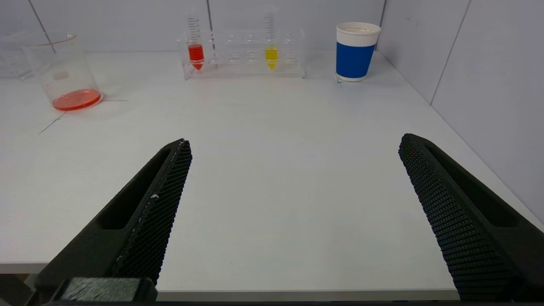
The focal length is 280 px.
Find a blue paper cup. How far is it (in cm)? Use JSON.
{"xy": [358, 34], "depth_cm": 45.7}
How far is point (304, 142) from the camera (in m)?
0.37
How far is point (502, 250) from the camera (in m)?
0.07
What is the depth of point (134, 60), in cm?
62.8
